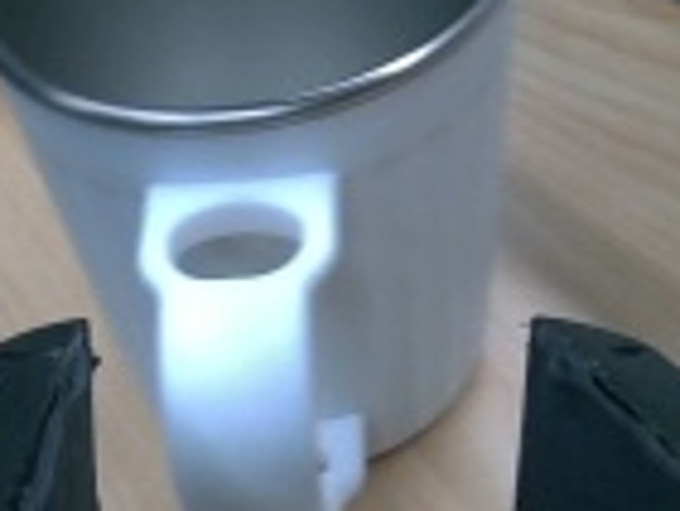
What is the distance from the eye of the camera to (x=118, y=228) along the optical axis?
6.18 inches

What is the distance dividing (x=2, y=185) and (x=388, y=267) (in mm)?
157

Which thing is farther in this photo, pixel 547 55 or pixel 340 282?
pixel 547 55

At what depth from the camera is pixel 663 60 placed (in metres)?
0.294

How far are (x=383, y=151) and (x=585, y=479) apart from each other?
6.9 cm

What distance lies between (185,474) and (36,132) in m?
0.057

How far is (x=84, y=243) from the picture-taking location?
16.9 cm

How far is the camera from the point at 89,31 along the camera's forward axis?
0.599 feet

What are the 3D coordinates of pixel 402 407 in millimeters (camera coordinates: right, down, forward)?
(11, 29, 202)

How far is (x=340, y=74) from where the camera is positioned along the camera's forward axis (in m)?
0.199

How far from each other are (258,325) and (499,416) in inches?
4.14

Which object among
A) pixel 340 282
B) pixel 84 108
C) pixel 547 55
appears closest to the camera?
pixel 84 108

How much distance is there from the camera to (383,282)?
6.66 inches

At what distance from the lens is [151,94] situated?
192mm

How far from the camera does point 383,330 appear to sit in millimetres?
179

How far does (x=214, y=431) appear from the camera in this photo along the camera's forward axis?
13.0 centimetres

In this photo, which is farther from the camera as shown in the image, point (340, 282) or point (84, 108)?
point (340, 282)

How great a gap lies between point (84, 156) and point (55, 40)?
3.6 cm

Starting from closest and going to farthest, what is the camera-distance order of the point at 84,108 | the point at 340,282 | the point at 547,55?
the point at 84,108 < the point at 340,282 < the point at 547,55

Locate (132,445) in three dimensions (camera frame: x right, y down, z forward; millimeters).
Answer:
(-46, 42, 224)

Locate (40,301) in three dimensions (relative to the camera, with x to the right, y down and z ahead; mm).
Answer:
(-75, 11, 255)
